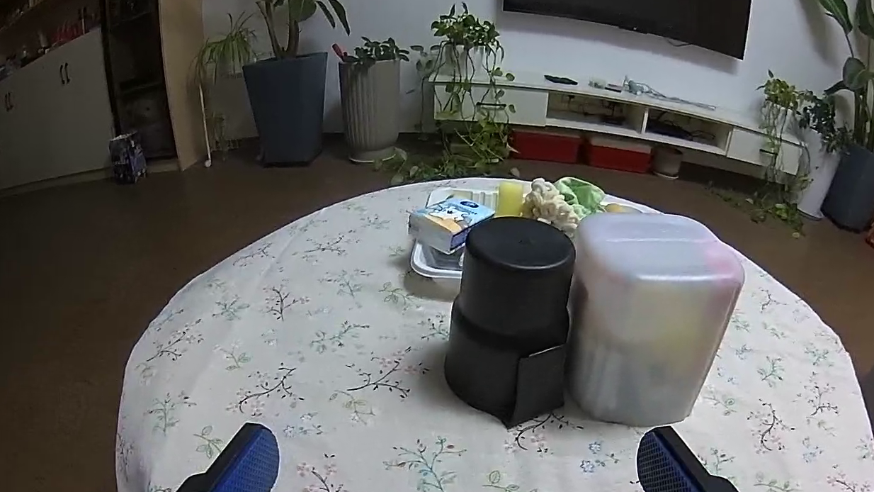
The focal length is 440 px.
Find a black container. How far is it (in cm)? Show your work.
Pixel: (503, 365)
Edge pixels: (501, 420), (517, 218)
Size in pixels = sqrt((517 - 501)^2 + (420 - 218)^2) = 203 px
Physical size ≈ 13.6 cm
Distance from the camera = focal length * physical size / size in pixels = 440 * 13.6 / 203 = 29.5 cm
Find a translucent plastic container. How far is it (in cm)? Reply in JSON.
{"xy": [657, 285], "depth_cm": 23.1}
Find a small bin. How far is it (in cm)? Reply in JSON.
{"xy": [602, 151], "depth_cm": 201.9}
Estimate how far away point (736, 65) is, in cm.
178.6
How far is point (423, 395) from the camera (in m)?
0.312
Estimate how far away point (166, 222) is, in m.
1.553
